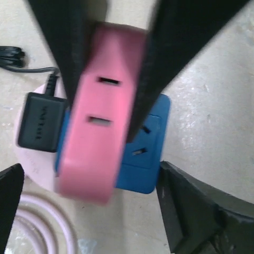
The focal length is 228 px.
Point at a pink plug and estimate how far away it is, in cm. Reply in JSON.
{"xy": [93, 137], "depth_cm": 6.7}
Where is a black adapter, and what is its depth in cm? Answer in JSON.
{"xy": [40, 121], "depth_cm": 13.8}
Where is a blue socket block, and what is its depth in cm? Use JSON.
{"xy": [144, 153], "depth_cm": 12.8}
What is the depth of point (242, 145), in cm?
21.5
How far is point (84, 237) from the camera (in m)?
0.205
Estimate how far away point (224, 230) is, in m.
0.065
